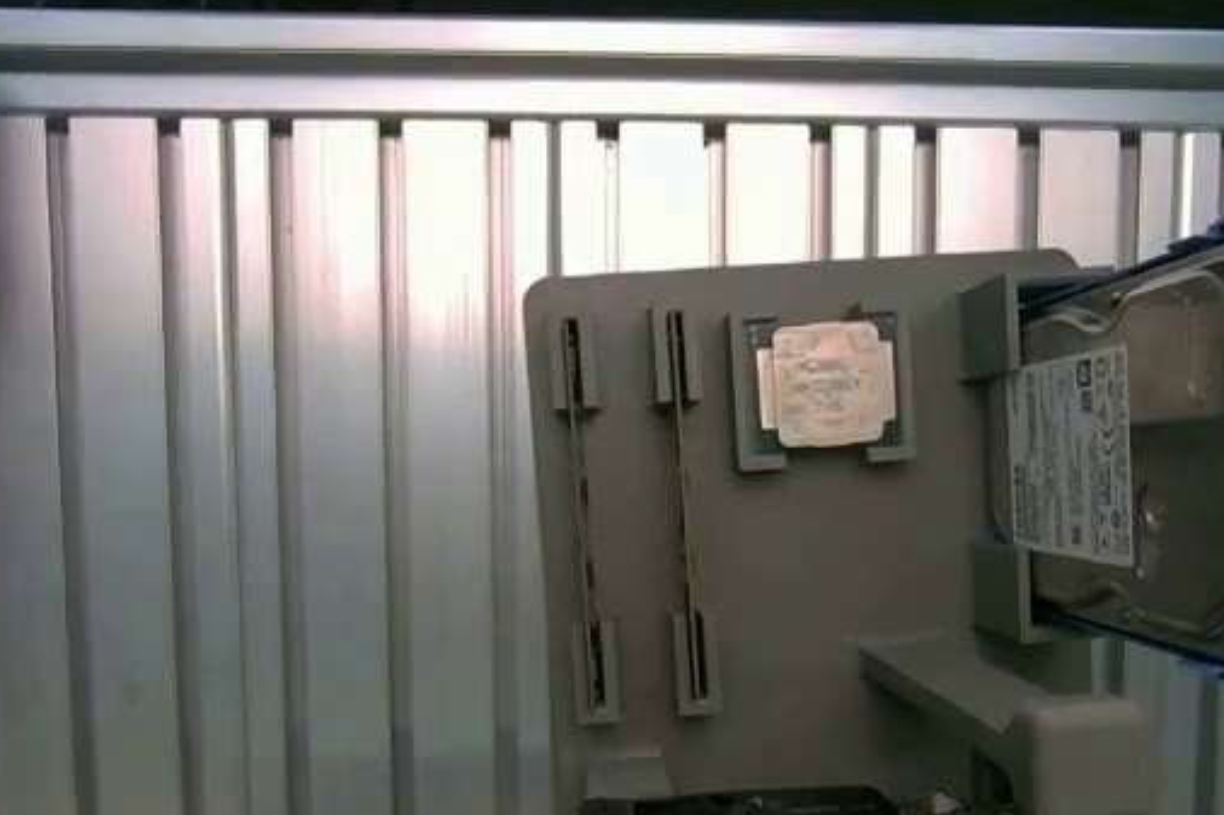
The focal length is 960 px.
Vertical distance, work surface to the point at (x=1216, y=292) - 141 mm
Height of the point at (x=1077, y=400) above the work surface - 79 mm
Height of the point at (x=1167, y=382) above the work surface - 122 mm
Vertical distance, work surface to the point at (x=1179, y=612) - 125 mm
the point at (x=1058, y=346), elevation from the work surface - 68 mm
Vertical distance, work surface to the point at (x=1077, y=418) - 78 mm
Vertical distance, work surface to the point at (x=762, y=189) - 0 mm
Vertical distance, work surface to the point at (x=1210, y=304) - 139 mm
